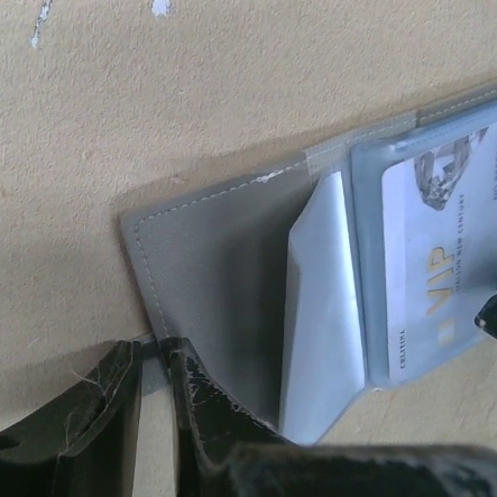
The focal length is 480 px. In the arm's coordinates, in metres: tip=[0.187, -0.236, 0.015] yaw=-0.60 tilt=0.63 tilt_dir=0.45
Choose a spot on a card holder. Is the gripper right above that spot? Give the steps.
Card holder: at (206, 241)
Where the gripper would land: (150, 343)
Gap right in the picture ≈ 0.018 m
Gap up in the picture ≈ 0.033 m
Picture right, in the arm's axes = (cos(yaw), sin(yaw)) = (cos(-0.60), sin(-0.60)) = (0.825, -0.565)
Picture up, in the arm's axes = (-sin(yaw), cos(yaw)) = (0.565, 0.825)
Move = gap right * picture right + gap up * picture up = 0.018 * (0.825, -0.565) + 0.033 * (0.565, 0.825) = (0.033, 0.017) m
New position = tip + move = (0.187, -0.236) + (0.033, 0.017) = (0.220, -0.219) m
Distance to move = sqrt(0.033^2 + 0.017^2) = 0.037 m
Lined up (within 0.02 m)? 0.037 >= 0.02, so no
